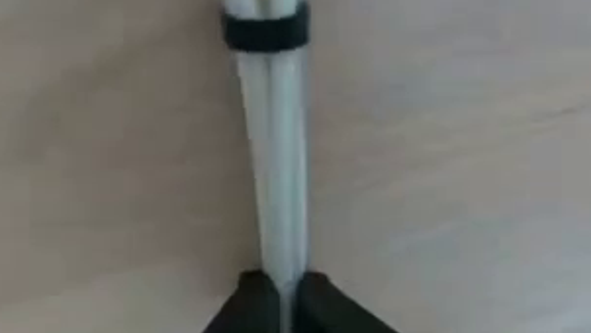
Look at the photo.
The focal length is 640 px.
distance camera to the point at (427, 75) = 11 cm
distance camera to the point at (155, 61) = 9 cm
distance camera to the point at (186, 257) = 11 cm
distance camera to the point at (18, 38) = 9 cm
